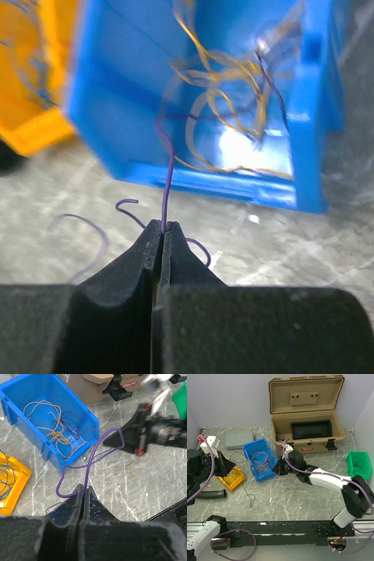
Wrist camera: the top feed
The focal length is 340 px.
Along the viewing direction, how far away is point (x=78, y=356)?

That's 3.7 cm.

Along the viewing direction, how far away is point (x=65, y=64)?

That's 28.3 cm.

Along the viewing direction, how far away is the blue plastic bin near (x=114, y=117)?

That's 23.6 cm.

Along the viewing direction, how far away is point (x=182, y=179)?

That's 23.0 cm.

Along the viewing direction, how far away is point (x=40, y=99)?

That's 38.5 cm.

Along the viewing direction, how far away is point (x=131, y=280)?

That's 8.2 cm.

